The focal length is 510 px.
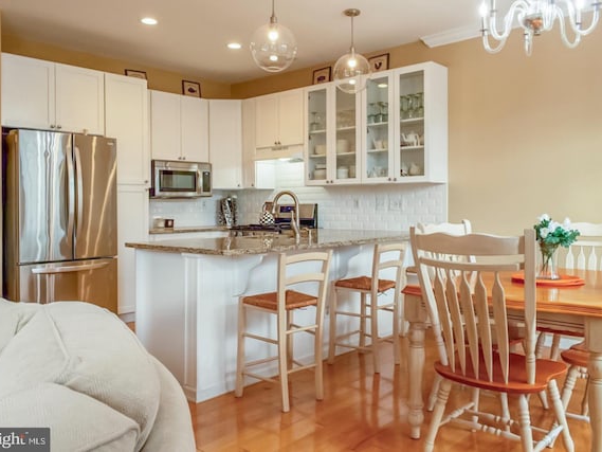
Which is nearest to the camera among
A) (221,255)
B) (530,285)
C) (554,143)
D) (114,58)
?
(530,285)

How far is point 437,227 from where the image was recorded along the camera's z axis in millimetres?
2862

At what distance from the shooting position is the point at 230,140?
20.0ft

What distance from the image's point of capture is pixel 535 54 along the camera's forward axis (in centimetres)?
410

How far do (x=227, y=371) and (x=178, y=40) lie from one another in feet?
10.6

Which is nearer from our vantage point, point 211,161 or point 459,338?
point 459,338

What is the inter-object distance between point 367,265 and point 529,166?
5.10 feet

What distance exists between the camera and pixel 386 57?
5.07 metres

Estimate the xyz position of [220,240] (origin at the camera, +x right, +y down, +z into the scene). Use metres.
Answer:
(-0.56, 0.10, 3.59)

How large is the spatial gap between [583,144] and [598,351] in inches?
99.6

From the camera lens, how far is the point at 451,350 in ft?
6.94

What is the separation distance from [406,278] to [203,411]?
7.59 ft

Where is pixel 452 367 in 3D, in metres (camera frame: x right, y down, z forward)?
(0.64, 0.59, 2.14)

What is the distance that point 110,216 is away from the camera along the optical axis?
455 centimetres

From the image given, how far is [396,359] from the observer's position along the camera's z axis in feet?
11.9

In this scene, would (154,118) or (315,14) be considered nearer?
(315,14)

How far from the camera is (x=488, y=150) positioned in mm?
4405

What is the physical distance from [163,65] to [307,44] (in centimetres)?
179

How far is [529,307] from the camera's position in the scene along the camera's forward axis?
6.15 ft

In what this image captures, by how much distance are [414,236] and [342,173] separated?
9.76 feet

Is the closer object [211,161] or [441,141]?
[441,141]

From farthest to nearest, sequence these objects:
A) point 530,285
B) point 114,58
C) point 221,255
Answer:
point 114,58 > point 221,255 > point 530,285

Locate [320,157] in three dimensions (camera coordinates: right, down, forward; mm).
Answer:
(199, -713, 5329)
